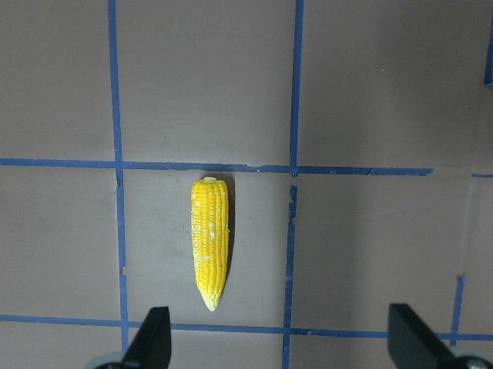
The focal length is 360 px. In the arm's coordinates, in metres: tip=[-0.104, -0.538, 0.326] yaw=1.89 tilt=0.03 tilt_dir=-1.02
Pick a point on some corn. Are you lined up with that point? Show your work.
Corn: at (209, 191)
Going straight down, the gripper lands at: (267, 199)
Error right in the picture ≈ -0.071 m
Error up in the picture ≈ 0.017 m
Picture right, in the arm's axes = (cos(yaw), sin(yaw)) = (cos(1.89), sin(1.89)) = (-0.314, 0.949)
Picture up, in the arm's axes = (-sin(yaw), cos(yaw)) = (-0.949, -0.314)
Move = error right * picture right + error up * picture up = -0.071 * (-0.314, 0.949) + 0.017 * (-0.949, -0.314) = (0.006, -0.073) m
Goal = tip + move = (-0.104, -0.538) + (0.006, -0.073) = (-0.098, -0.611) m
Length of the move = sqrt(0.006^2 + (-0.073)^2) = 0.073 m
Lined up (within 0.02 m)? 0.073 >= 0.02, so no
